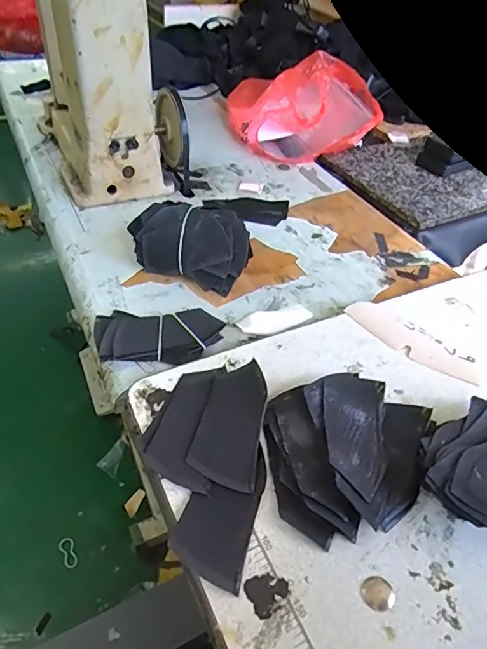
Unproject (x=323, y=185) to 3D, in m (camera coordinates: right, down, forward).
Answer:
(0.149, -0.257, 0.849)

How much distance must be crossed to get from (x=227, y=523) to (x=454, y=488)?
0.603 feet

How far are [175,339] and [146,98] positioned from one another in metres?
0.386

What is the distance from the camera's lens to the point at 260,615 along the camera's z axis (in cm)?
33.0

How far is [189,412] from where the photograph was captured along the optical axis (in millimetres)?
433

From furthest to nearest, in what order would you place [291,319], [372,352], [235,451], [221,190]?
[221,190] > [291,319] > [372,352] > [235,451]

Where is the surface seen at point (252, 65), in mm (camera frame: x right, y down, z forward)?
(25, -756, 1333)

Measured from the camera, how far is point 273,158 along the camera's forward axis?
89.7 centimetres

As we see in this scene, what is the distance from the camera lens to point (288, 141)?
0.937 m

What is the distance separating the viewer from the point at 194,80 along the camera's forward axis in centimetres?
113.3

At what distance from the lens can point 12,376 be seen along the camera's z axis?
137.5cm

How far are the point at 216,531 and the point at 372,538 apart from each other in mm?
128

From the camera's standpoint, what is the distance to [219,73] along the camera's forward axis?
1.176m

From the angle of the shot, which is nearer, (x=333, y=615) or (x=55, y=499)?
(x=333, y=615)

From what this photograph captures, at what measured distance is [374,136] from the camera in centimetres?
100.1

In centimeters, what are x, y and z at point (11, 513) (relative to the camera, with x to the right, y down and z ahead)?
(-55.3, 45.1, 109.3)

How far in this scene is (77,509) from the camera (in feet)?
3.670

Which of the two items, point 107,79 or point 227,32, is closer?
point 107,79

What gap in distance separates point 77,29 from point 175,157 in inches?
9.34

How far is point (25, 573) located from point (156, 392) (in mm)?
829

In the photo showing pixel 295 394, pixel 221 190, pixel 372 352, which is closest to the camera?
pixel 295 394

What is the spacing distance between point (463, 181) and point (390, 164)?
13.8cm

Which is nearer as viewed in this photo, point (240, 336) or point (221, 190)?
point (240, 336)
